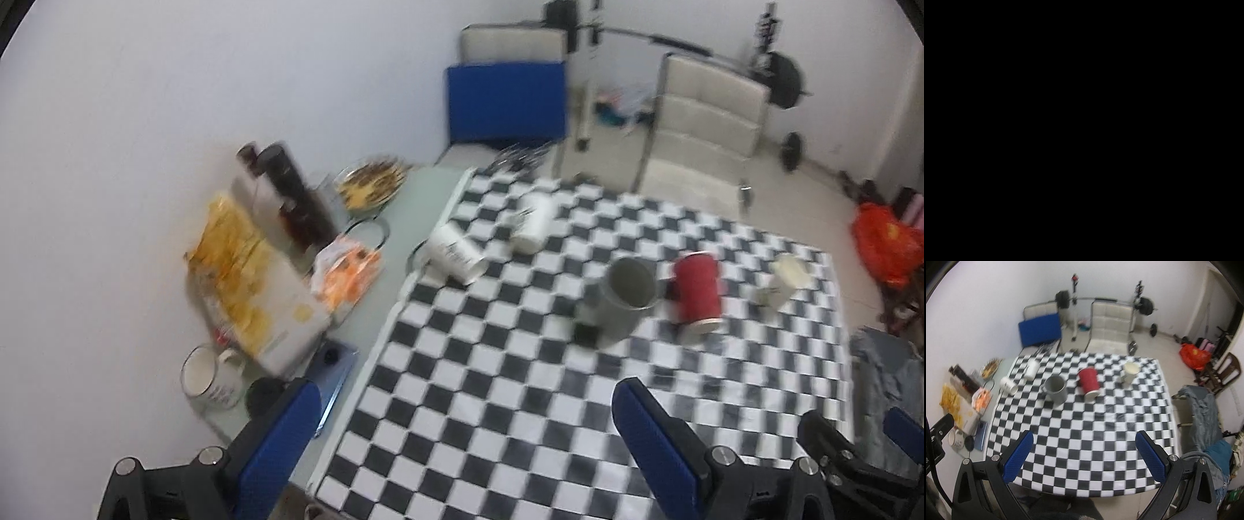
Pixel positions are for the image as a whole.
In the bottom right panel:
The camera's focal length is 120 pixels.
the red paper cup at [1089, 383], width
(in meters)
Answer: 0.077
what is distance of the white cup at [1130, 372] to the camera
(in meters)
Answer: 0.496
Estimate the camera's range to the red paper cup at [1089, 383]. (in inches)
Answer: 19.4
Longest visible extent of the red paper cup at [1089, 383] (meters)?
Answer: 0.144
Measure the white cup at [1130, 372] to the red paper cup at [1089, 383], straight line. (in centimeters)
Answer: 18.7
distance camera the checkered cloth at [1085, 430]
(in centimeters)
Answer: 46.6
